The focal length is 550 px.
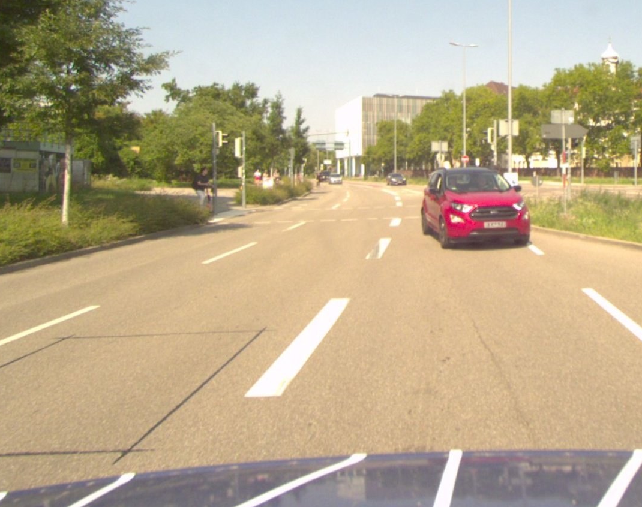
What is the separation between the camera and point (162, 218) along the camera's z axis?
1590 cm

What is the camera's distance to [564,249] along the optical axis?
413 inches

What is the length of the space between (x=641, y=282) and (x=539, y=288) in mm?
1533

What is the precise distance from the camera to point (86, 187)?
102ft

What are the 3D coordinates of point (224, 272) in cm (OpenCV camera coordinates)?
(-150, 29, 1032)

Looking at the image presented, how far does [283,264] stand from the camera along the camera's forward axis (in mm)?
10695

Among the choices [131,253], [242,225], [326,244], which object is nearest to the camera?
[326,244]

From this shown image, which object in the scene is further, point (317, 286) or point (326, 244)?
point (326, 244)

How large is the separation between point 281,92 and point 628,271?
26.2 metres

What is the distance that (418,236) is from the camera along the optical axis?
13.7 metres

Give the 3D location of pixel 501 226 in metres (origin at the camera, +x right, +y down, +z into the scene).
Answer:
(3.54, -0.48, 10.18)

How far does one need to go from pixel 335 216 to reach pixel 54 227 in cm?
1022

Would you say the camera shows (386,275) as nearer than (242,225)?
Yes

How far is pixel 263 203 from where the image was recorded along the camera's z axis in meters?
28.5

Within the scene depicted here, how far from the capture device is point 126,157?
55.2 meters

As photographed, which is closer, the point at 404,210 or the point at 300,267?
the point at 300,267

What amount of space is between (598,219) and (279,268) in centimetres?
821

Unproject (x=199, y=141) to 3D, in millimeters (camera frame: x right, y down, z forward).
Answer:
(-9446, -9484, 48642)

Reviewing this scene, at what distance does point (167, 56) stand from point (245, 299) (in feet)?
28.6

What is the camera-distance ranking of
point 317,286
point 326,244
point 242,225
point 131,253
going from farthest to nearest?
1. point 242,225
2. point 131,253
3. point 326,244
4. point 317,286

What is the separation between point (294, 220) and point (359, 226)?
4.01 metres

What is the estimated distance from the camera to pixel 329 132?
5259 centimetres

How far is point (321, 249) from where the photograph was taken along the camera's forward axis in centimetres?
1255
